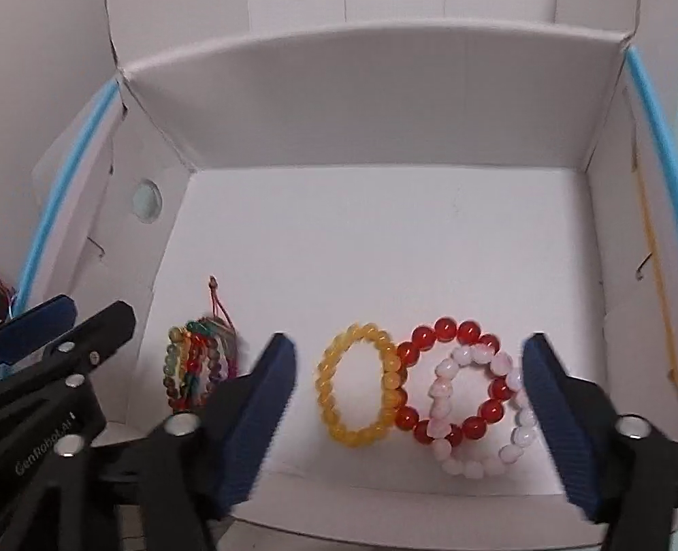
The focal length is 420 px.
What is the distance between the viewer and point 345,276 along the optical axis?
0.28 metres

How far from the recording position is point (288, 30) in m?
0.21

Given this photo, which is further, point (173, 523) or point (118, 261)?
point (118, 261)

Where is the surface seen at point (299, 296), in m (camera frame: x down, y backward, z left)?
(0.014, -0.279, 0.026)

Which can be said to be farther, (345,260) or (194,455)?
(345,260)

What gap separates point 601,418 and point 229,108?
0.928 feet

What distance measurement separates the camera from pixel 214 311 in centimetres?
28.9

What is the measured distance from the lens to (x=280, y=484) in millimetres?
198

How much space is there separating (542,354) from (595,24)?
252 mm

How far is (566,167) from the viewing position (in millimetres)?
261

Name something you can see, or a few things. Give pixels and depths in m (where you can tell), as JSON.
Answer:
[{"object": "red bead bracelet", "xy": [456, 379]}, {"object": "pink-white bead bracelet", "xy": [480, 416]}, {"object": "yellow bead bracelet", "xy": [361, 384]}, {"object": "white cardboard box", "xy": [388, 120], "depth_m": 0.260}]

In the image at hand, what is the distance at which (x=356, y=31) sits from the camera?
0.667 ft

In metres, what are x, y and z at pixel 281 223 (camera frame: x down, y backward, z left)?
(-0.038, -0.306, 0.043)

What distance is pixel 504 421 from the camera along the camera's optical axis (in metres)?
0.21

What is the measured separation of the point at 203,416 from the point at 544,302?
21.5cm

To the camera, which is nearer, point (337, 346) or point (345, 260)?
point (337, 346)

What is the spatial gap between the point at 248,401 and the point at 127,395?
248 mm

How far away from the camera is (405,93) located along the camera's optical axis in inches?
9.34
